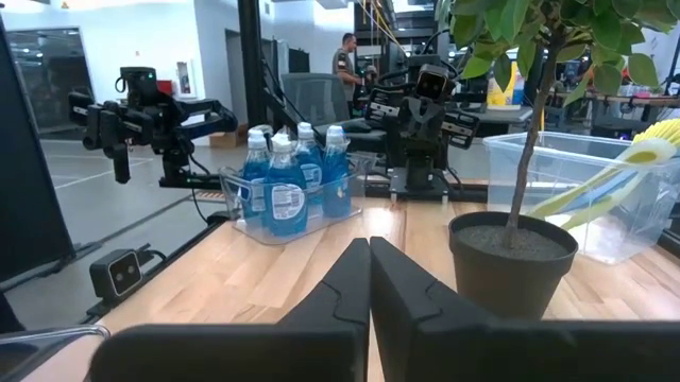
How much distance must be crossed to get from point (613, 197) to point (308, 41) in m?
6.04

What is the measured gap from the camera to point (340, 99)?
7.399 feet

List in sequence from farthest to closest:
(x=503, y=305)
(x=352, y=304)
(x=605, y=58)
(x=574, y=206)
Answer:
(x=574, y=206) > (x=503, y=305) > (x=605, y=58) > (x=352, y=304)

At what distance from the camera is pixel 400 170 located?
893 millimetres

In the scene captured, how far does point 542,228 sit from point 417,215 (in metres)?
0.30

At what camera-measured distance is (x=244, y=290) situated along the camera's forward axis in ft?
1.44

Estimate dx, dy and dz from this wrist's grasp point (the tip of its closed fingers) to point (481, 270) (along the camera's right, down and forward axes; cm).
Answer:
(12.8, 5.5, 21.9)

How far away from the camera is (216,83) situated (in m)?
5.82

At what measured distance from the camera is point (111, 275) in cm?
39.9

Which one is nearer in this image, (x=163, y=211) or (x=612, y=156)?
(x=612, y=156)

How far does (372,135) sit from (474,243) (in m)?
0.88

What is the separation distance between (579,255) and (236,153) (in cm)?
507.9

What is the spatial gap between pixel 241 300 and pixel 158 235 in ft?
8.32

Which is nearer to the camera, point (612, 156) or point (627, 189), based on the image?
point (627, 189)

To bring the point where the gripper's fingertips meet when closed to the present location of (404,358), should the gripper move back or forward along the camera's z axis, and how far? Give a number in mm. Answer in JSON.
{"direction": "back", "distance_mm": 41}

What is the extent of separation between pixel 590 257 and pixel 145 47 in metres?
6.10

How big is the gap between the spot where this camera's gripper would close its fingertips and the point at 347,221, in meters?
0.54

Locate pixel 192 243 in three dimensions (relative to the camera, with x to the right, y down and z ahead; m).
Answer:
(-0.238, 0.083, 0.566)

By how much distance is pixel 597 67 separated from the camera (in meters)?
0.28

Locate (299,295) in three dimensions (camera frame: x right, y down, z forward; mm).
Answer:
(-47, 127, 425)

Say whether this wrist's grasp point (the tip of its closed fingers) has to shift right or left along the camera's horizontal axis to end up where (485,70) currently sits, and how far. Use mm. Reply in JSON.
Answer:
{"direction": "right", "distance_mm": 125}

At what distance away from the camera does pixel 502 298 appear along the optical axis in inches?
12.97

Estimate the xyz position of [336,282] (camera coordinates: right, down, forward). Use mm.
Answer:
(0, 19, 73)

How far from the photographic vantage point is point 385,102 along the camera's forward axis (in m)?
0.59

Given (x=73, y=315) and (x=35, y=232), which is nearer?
(x=73, y=315)

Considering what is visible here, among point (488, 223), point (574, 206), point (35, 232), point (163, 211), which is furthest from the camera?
point (163, 211)

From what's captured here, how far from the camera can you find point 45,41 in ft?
14.93
